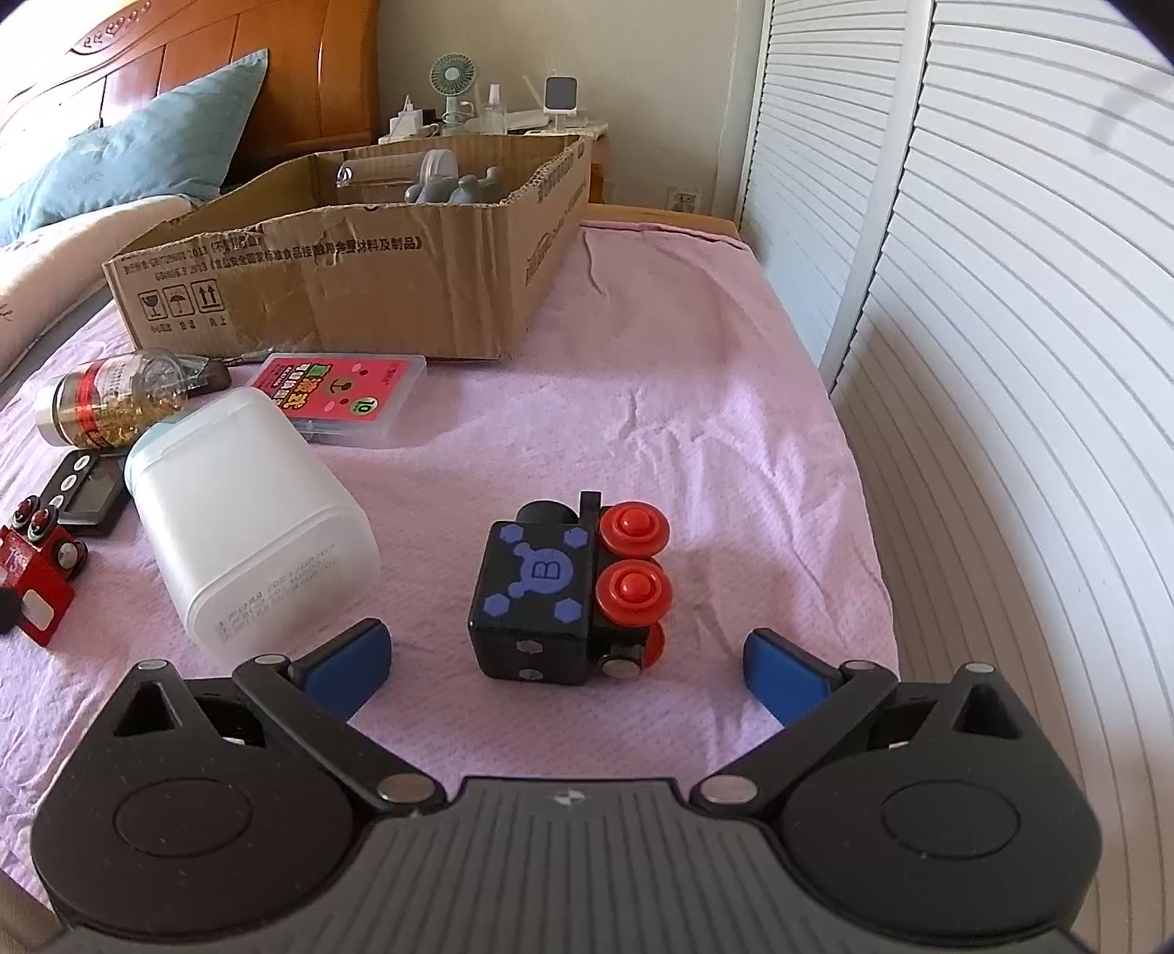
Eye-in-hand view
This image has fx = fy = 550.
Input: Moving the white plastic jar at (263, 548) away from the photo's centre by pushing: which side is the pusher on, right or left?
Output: Right.
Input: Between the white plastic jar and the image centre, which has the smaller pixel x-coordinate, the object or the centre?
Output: The object.
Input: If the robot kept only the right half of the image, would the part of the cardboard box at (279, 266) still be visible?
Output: No.
